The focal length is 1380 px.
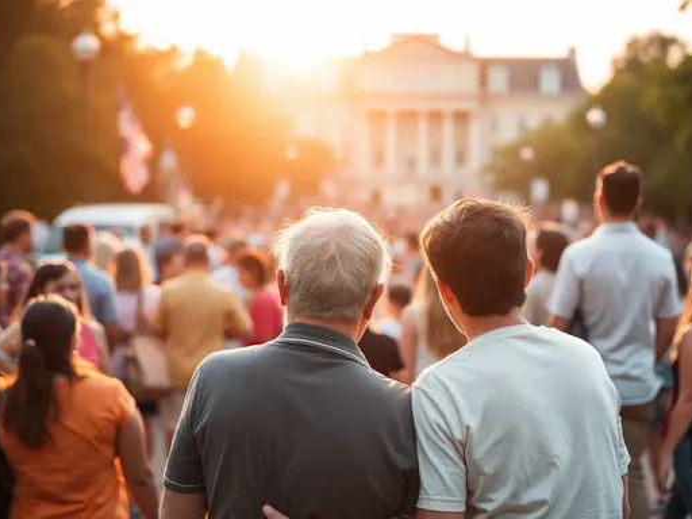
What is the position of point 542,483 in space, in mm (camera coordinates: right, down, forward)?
(452, 515, 3171)

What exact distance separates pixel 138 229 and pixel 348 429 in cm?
2128

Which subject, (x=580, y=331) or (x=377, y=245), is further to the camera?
(x=580, y=331)

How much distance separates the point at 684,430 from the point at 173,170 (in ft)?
112

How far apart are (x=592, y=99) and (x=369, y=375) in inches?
2560

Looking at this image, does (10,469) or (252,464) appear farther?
(10,469)

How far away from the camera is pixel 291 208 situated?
70.4 m

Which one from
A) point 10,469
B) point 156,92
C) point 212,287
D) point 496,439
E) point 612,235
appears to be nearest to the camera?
point 496,439

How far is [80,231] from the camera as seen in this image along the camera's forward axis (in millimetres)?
8741

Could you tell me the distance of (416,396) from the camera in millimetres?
3179

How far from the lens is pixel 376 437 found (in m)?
3.16

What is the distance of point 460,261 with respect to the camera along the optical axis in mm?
3231

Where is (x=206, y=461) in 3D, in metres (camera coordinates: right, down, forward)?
(-0.33, 0.47, 3.24)

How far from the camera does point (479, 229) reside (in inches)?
127

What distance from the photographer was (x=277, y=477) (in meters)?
3.17

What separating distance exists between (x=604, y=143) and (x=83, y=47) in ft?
145

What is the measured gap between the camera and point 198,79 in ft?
216

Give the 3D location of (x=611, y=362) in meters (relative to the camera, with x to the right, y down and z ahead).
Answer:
(1.26, 0.49, 6.51)

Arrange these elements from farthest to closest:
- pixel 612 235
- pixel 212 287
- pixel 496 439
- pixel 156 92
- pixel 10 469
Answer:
pixel 156 92
pixel 212 287
pixel 612 235
pixel 10 469
pixel 496 439

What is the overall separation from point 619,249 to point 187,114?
30060 millimetres

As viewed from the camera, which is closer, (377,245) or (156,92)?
(377,245)

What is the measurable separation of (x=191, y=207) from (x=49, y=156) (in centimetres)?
1212

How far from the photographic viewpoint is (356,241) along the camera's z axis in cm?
329
